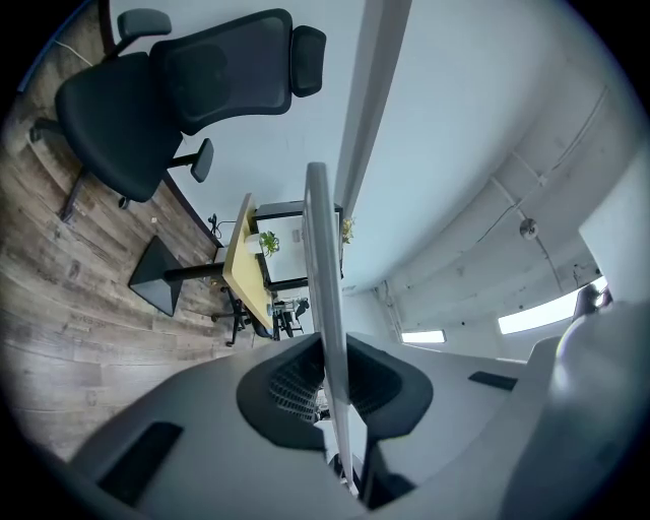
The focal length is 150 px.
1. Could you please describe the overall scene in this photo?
This is a wide-angle view, turned on its side, of an indoor room with a wood-look floor and pale walls. Office furniture and a green plant can be seen, along with bright openings on the right. Grey parts of the gripper fill the lower part of the picture.
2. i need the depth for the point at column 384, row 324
It's 360.5 cm away.
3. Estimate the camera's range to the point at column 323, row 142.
Roughly 82.6 cm from the viewpoint.
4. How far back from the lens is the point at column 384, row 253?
Estimated at 210.4 cm.
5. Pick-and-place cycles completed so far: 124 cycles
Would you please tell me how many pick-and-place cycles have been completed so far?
So far, 124 cycles have been completed.
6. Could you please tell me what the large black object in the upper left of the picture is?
It is a black office chair with armrests and a headrest.
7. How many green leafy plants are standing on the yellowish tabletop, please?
One plant.
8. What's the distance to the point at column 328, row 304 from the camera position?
The camera is 7.9 cm from the point at column 328, row 304.
